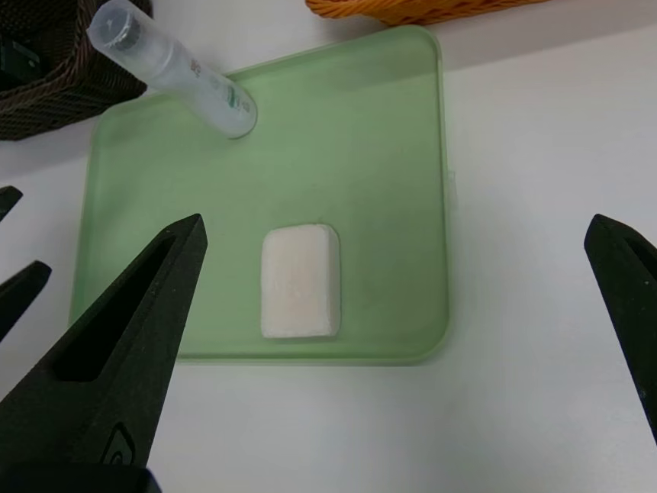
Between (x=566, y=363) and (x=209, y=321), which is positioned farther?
(x=209, y=321)

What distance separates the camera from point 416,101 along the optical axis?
1.299 ft

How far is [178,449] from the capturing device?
425 mm

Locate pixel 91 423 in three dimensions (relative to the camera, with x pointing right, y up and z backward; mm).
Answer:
(-32, -24, -68)

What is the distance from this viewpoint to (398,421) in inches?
13.67

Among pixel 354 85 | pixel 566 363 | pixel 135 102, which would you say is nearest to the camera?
pixel 566 363

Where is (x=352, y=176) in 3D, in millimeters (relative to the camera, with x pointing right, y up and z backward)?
(20, 57, -407)

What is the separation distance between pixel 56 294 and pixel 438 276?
410mm

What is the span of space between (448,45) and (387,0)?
0.279 ft

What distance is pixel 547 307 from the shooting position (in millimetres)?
320

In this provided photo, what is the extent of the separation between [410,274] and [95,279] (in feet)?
1.082

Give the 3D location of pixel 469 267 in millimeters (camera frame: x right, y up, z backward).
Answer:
(101, -15, -349)

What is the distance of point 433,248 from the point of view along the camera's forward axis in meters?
0.363

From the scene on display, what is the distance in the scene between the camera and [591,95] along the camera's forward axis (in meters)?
0.338

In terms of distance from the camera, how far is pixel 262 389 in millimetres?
401

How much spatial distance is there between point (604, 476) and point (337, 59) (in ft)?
1.226

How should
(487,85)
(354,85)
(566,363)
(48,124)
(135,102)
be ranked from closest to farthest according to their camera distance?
1. (566,363)
2. (487,85)
3. (354,85)
4. (135,102)
5. (48,124)

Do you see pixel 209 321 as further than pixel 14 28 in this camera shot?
No

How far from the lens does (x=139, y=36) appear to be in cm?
33.8

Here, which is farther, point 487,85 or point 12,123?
point 12,123

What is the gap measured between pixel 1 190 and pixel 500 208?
1.119 ft

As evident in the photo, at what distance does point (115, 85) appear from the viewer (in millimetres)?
509

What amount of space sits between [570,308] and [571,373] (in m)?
0.041
